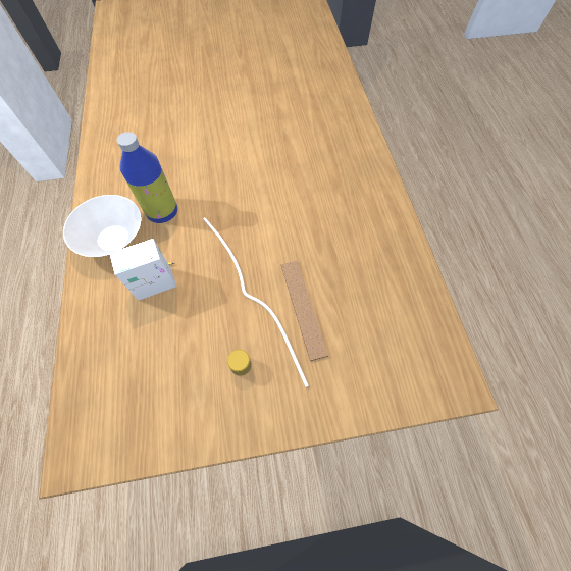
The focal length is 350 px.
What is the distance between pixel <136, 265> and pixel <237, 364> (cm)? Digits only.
21.8
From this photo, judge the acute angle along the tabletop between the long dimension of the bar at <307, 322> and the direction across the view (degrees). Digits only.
75
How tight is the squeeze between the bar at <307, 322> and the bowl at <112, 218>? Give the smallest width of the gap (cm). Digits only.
26.5
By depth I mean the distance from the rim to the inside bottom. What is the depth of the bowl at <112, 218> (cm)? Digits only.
4.4
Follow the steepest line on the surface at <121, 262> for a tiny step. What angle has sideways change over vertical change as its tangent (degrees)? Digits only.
90
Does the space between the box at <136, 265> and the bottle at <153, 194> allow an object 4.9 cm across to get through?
Yes
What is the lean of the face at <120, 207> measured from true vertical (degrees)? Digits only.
41
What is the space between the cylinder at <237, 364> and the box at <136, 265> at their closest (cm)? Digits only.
17.2
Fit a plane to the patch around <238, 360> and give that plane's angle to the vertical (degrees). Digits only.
90
